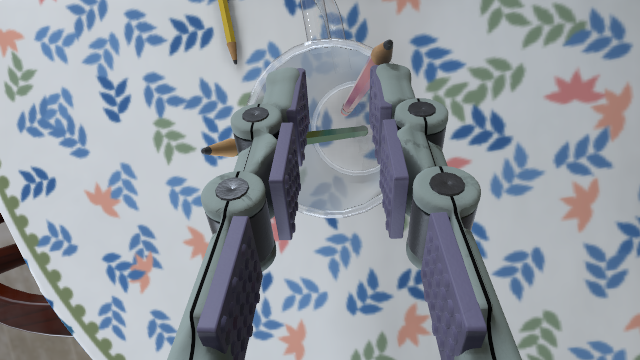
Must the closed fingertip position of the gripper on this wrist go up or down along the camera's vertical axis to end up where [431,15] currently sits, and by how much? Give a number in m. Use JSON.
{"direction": "up", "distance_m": 0.097}

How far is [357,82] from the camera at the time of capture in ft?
0.641

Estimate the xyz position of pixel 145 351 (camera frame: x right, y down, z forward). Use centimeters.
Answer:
(-15.4, 15.1, 37.3)

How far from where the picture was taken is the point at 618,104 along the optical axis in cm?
28.3

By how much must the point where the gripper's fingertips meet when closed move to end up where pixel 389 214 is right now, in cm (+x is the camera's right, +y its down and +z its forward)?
(1.2, 2.8, -2.9)

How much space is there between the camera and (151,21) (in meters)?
0.334

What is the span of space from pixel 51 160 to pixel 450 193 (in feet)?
1.240

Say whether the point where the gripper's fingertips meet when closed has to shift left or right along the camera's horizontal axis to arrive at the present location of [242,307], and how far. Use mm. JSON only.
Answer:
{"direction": "left", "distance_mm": 22}

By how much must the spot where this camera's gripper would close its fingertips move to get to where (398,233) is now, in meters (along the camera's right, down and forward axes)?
(0.015, 0.033, -0.027)

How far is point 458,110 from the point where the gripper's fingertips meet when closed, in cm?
19.0

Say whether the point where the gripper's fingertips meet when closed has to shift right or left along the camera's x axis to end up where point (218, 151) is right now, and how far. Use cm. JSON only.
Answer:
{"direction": "left", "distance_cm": 4.4}

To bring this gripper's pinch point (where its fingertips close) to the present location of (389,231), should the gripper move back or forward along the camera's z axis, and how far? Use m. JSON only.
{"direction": "back", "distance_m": 0.026}

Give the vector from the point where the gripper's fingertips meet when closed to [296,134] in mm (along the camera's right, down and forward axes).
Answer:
(-13, 5, -8)

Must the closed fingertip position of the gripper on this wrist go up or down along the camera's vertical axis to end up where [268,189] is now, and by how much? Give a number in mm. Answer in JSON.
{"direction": "down", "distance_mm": 21}

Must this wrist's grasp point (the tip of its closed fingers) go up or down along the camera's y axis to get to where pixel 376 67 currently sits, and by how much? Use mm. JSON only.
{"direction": "up", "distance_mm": 19}

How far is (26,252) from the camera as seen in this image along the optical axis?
38.2cm

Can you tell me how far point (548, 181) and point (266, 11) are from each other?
238 millimetres

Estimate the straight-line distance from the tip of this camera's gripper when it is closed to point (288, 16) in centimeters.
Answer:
20.6

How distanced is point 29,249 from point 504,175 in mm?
406

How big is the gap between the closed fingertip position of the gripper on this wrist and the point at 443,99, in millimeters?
187
